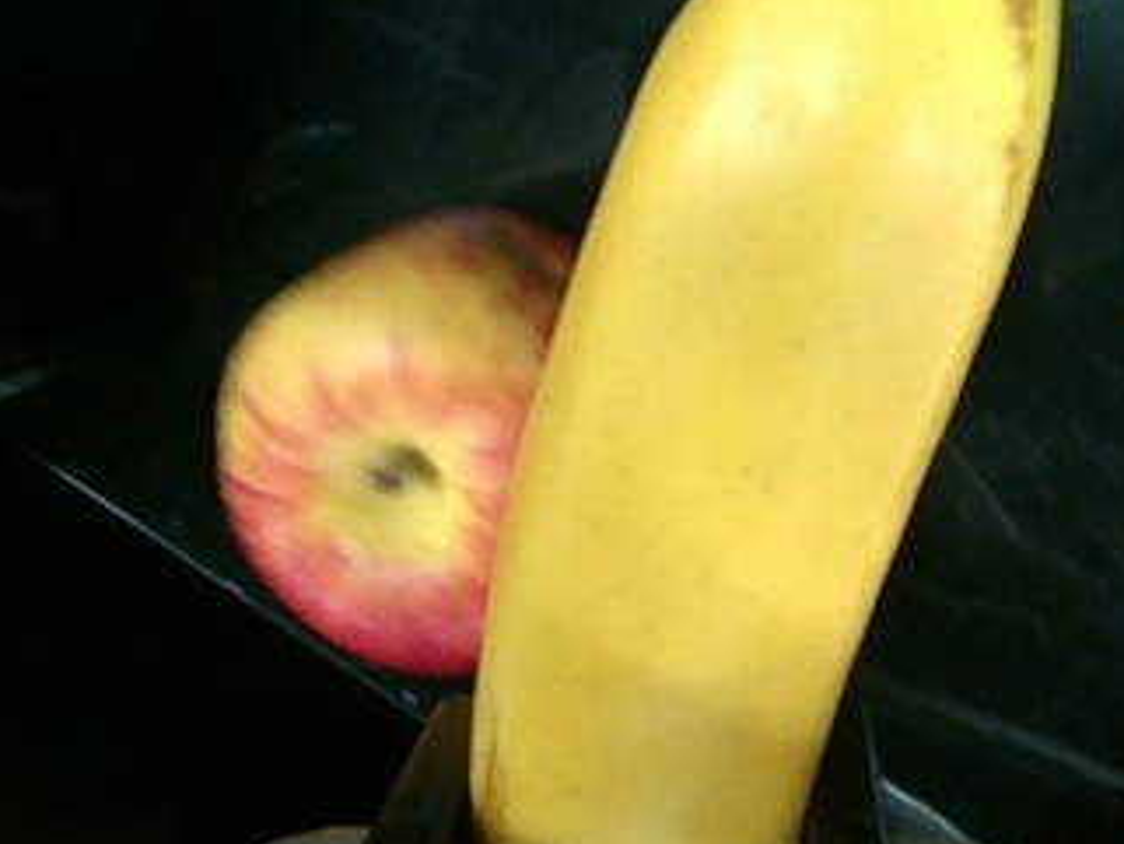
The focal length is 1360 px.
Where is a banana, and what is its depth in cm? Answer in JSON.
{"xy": [817, 183], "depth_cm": 10.5}
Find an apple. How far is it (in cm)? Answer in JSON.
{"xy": [376, 393], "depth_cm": 20.7}
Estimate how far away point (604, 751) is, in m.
0.122
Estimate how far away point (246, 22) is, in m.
0.264
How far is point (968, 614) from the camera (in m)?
0.269
